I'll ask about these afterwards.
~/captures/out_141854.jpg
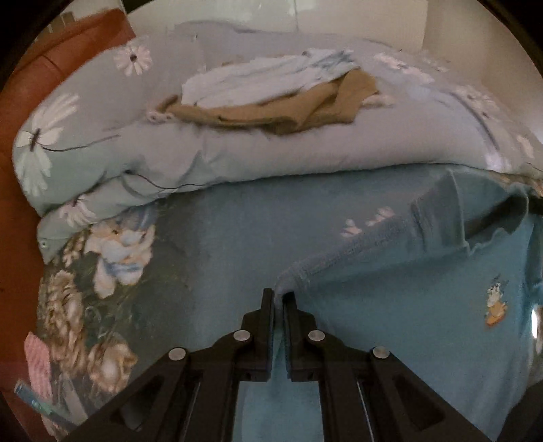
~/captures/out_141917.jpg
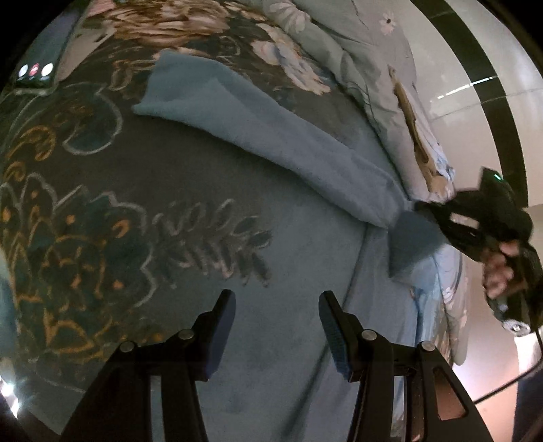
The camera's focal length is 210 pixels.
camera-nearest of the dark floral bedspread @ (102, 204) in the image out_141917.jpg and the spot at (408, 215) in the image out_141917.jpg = dark floral bedspread @ (102, 204) in the image out_141917.jpg
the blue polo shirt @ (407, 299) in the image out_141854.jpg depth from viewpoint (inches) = 5.5
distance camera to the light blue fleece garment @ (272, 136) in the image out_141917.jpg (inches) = 7.3
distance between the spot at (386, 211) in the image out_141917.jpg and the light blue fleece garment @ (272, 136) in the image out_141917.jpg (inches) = 9.4
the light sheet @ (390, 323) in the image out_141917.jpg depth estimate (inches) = 11.2
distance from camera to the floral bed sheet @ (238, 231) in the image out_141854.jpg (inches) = 10.0
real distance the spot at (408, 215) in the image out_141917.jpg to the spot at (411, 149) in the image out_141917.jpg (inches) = 7.6
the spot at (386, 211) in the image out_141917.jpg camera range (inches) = 12.5
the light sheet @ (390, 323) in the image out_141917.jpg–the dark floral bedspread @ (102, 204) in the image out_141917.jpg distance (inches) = 15.5
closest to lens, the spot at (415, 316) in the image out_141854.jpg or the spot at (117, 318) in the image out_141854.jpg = spot at (415, 316) in the image out_141854.jpg
